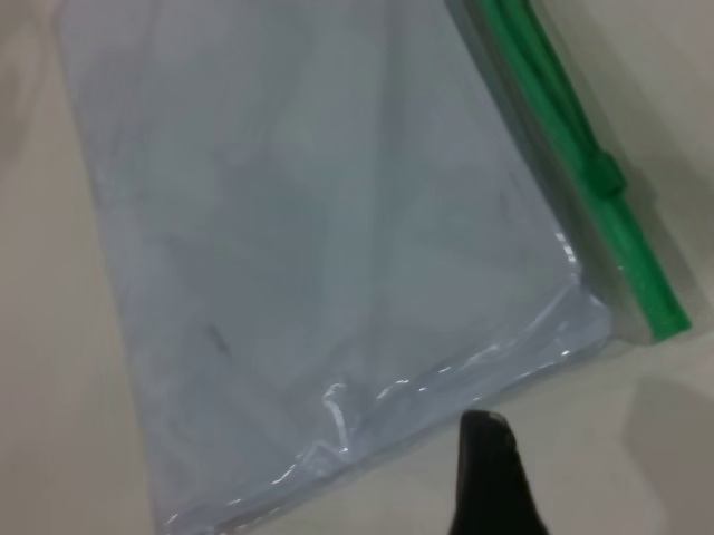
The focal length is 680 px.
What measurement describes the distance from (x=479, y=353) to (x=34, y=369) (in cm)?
28.2

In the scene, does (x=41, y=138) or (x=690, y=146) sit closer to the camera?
(x=690, y=146)

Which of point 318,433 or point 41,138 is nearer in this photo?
point 318,433

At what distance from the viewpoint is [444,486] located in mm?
224

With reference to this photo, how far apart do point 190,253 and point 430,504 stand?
15.7 centimetres

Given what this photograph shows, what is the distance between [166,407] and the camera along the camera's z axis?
313mm

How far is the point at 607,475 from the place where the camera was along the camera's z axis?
0.193 m

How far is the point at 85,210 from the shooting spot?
0.368 m

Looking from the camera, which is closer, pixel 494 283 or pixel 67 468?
pixel 494 283

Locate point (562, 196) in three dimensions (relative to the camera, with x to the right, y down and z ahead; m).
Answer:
(0.064, -0.023, 0.207)

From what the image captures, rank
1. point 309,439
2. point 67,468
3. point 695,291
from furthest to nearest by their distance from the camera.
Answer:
point 67,468 > point 309,439 > point 695,291

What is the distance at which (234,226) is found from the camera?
11.61 inches

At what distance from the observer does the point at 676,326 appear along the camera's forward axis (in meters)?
0.164

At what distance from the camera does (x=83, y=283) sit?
1.198ft

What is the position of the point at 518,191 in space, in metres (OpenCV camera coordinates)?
(0.053, -0.026, 0.217)

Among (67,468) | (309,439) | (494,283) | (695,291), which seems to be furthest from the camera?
(67,468)

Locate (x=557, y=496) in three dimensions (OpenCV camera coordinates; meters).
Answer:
(0.061, 0.066, 0.201)

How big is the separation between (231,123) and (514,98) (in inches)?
5.27

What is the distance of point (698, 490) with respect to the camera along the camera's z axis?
0.179 meters

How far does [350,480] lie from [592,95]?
154mm

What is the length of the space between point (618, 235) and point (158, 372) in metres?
0.221

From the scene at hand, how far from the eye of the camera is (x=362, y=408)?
245 millimetres

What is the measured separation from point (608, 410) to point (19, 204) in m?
0.357
